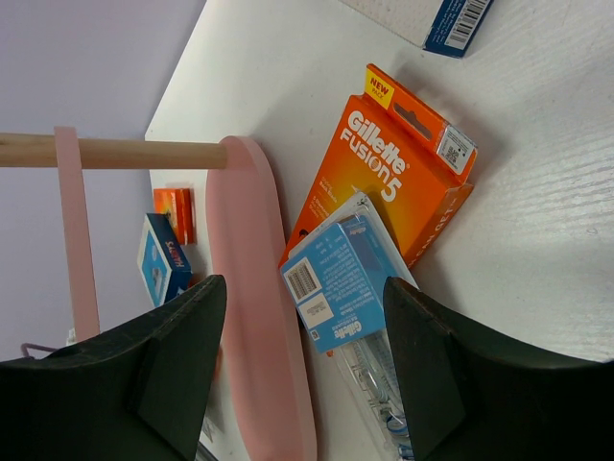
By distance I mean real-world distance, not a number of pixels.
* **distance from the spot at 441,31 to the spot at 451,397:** 0.178 m
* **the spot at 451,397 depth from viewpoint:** 0.076 m
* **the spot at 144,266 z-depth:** 0.735 m
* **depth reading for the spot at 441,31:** 0.188 m
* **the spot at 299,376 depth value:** 0.350 m
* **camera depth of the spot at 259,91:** 0.410 m
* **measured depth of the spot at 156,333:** 0.086 m
